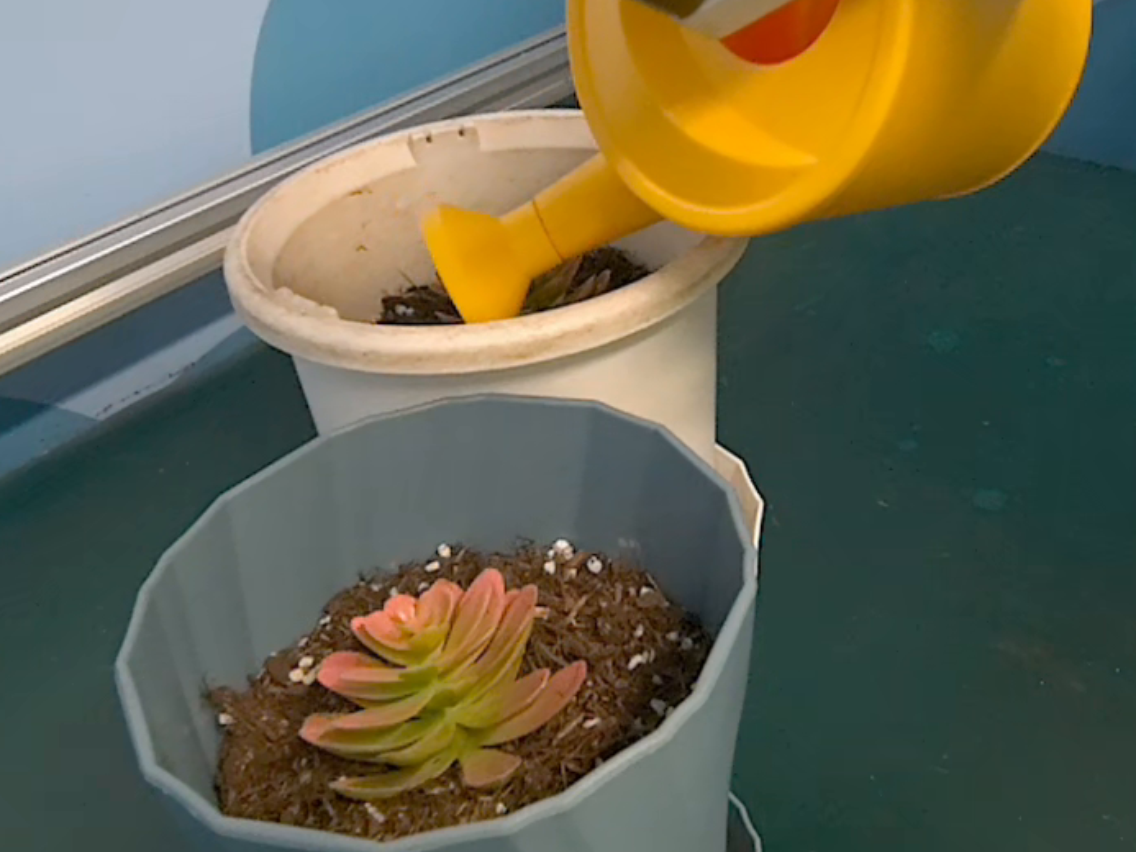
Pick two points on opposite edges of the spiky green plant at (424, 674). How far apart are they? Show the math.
Physical size ≈ 4.5 cm
Edges: (382, 608), (496, 784)
Apparent size = sqrt((496 - 382)^2 + (784 - 608)^2) = 210 px
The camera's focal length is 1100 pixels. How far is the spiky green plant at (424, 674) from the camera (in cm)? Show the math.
Depth = focal length * physical size / apparent size = 1100 * 4.5 / 210 = 23.6 cm
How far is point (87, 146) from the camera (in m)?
0.492
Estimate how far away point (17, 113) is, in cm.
46.6
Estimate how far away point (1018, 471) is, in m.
0.455
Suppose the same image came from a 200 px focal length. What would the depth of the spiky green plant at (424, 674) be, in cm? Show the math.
Depth = focal length * physical size / apparent size = 200 * 4.5 / 210 = 4.3 cm
